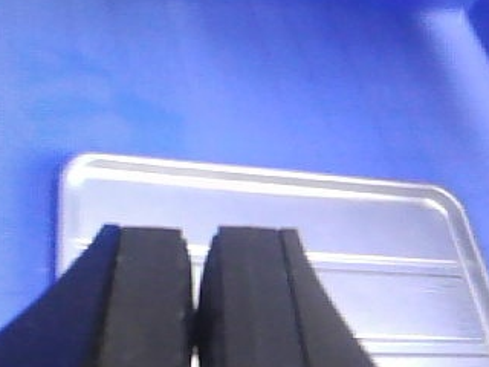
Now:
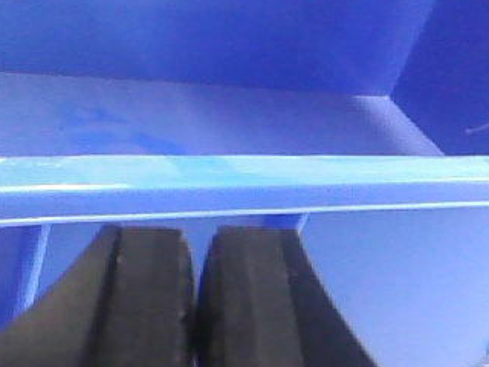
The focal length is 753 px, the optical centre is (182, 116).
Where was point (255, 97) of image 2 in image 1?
[289, 20]
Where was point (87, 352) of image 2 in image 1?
on the gripper
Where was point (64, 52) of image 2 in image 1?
out of view
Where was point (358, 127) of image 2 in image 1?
[419, 69]
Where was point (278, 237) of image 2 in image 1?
on the gripper
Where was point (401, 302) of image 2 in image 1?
out of view
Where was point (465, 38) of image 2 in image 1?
out of view
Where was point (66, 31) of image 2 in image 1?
out of view
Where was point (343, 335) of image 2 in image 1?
on the gripper
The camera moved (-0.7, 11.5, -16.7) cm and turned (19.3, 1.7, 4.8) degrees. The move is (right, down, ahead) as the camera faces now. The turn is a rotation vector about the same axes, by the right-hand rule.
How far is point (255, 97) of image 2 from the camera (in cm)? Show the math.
Match in image 1: (289, 20)
Lens distortion: small
Without the rotation = (289, 20) rotated by (-19.3, -1.7, -4.8) degrees = (270, 268)
Disparity in y = 268 - 97 = 171 px
Pixels from centre = 268 - 116 = 152 px
Depth = (focal length * move down - pixels from centre * move ahead) / disparity = (753 * 11.5 - 152 * (-16.7)) / 171 = (8659.5 - (-2538.4)) / 171 = 11197.9 / 171 = 65.5 cm
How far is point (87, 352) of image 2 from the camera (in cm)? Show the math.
Match in image 1: it moves with the camera, so can't triangulate
Estimated depth ~ 8.1 cm
